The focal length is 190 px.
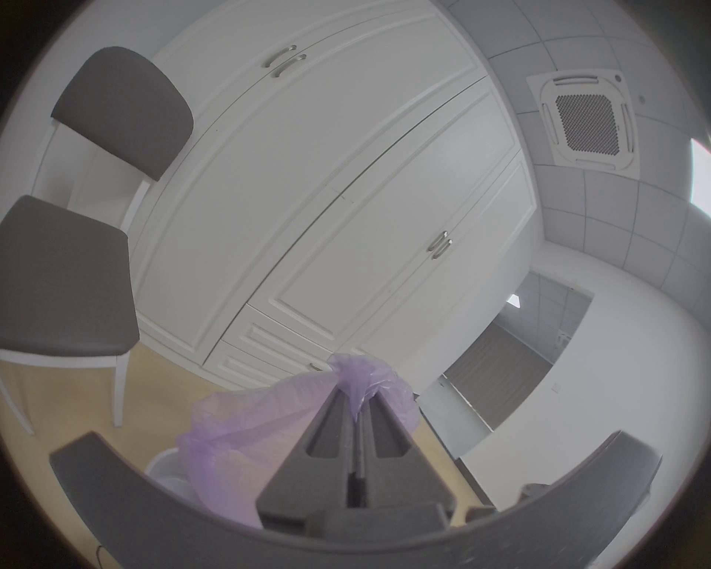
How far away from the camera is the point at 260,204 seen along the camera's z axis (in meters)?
0.464

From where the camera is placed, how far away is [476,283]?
0.880m

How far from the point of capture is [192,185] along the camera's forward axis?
378 millimetres

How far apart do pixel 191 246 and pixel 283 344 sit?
1.469 feet

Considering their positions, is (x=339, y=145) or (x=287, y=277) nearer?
(x=339, y=145)

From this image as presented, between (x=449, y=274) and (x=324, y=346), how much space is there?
0.605m

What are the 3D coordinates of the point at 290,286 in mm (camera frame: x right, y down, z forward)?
(-204, 5, 589)

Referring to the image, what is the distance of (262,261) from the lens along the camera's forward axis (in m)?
0.529

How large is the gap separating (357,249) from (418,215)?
247 mm

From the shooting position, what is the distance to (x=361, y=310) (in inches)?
28.18

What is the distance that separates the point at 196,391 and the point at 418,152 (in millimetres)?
1186

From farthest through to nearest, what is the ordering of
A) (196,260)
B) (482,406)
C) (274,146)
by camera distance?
1. (482,406)
2. (196,260)
3. (274,146)

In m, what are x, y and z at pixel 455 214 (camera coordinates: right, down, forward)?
(0.392, -0.277, 0.672)

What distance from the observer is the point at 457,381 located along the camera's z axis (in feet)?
19.422

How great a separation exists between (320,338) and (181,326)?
1.671 ft

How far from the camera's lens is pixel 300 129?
1.358ft

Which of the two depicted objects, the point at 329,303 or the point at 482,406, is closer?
the point at 329,303

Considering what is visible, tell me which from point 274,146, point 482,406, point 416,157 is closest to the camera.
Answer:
point 274,146

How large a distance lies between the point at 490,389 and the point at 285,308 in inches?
280.81

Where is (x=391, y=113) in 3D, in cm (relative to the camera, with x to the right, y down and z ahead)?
(11.0, -52.0, 45.7)

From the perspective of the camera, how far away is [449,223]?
0.681 m

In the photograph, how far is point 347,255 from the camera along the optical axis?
1.993 ft

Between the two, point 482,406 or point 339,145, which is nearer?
point 339,145
